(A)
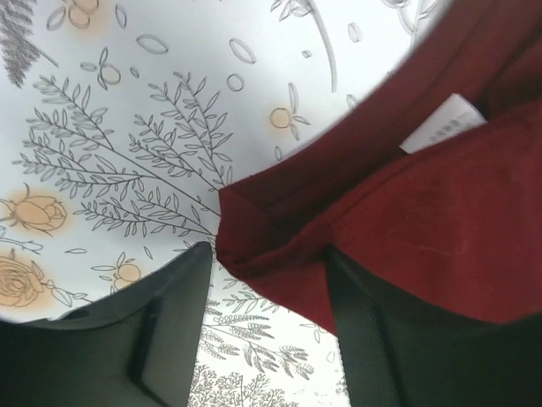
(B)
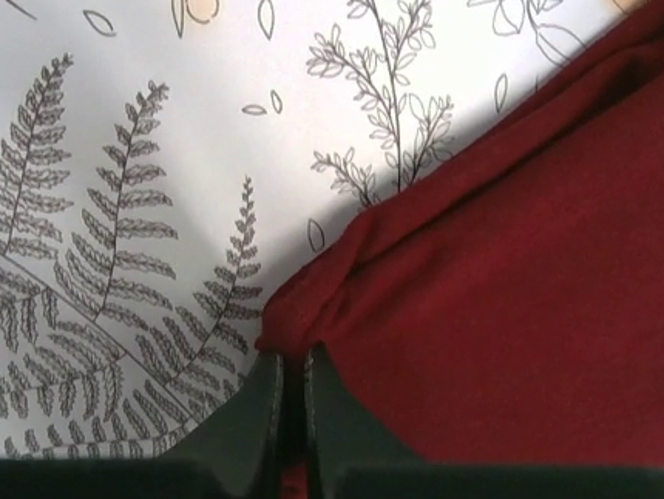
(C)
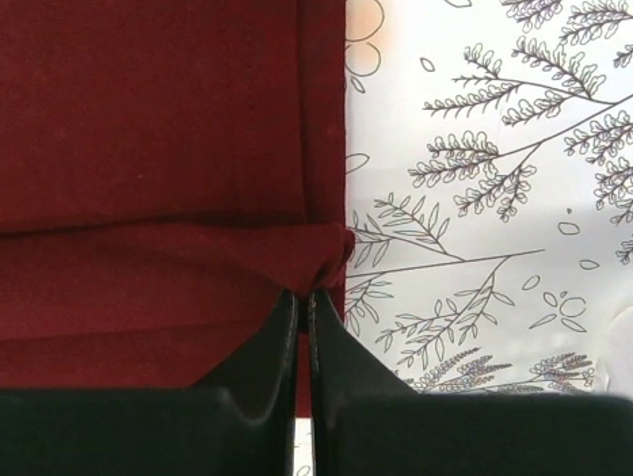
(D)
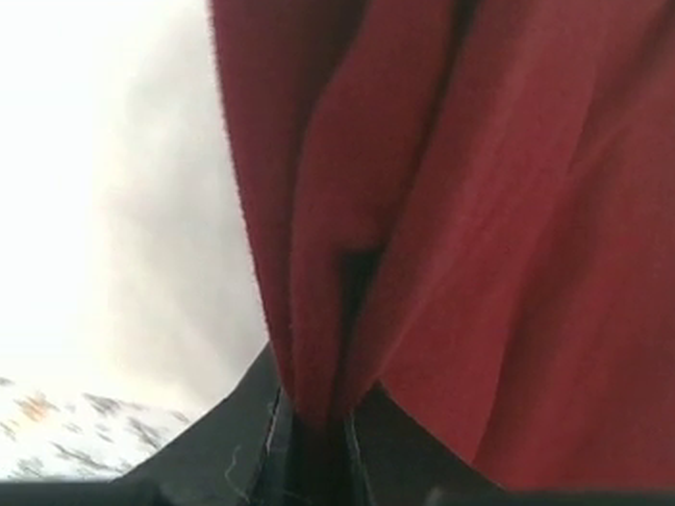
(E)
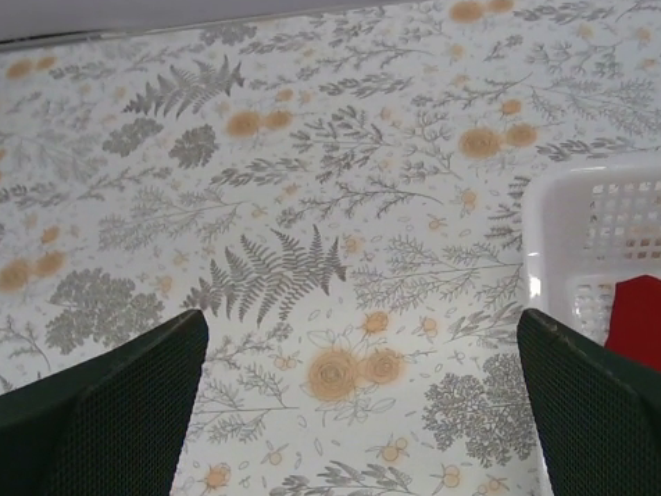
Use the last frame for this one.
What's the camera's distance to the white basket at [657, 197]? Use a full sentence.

The white basket at [657, 197] is at a depth of 36.9 centimeters.

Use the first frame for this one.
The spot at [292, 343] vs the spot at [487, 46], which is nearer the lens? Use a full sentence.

Of the spot at [292, 343] and the spot at [487, 46], nearest the camera position is the spot at [487, 46].

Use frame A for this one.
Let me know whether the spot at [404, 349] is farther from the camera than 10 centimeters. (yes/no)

no

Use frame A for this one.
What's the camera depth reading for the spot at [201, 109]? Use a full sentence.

The range from the camera to the spot at [201, 109] is 13.4 centimeters.

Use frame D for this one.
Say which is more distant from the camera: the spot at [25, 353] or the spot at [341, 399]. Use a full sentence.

Between the spot at [25, 353] and the spot at [341, 399], the object deeper in the scene is the spot at [25, 353].

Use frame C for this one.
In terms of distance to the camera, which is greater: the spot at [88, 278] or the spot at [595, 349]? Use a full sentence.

Checking the spot at [88, 278] against the spot at [595, 349], the farther from the camera turns out to be the spot at [595, 349].

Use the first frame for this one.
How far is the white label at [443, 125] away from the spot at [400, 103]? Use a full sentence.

The spot at [400, 103] lies at a distance from the white label at [443, 125] of about 2.2 centimeters.

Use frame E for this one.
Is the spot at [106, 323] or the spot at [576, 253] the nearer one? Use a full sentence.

Looking at the spot at [106, 323] and the spot at [576, 253], what sits nearer the lens is the spot at [576, 253].

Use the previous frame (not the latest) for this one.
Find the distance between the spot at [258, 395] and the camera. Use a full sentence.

Along the camera's viewing axis, the spot at [258, 395] is 10.7 centimeters out.

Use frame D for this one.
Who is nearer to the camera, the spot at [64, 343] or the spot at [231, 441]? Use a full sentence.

In the comparison between the spot at [64, 343] and the spot at [231, 441], the closer to the camera is the spot at [231, 441].

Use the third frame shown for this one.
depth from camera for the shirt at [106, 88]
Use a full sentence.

Relative to the camera, the shirt at [106, 88] sits at a depth of 13.9 centimeters.

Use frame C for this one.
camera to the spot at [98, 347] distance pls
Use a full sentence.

By my estimate, the spot at [98, 347] is 17.0 centimeters from the camera.

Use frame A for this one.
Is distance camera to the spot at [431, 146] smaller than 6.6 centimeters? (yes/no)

no

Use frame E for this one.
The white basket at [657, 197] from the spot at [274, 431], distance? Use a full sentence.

Measured in 3D, the distance from the white basket at [657, 197] to the spot at [274, 431] is 33.4 centimeters.

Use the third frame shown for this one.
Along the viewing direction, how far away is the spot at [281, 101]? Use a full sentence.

Seen from the camera, the spot at [281, 101] lies at a depth of 14.1 centimeters.

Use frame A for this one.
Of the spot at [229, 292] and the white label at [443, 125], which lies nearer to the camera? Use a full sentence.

When the spot at [229, 292] and the white label at [443, 125] are compared by distance to the camera, the closer is the white label at [443, 125].

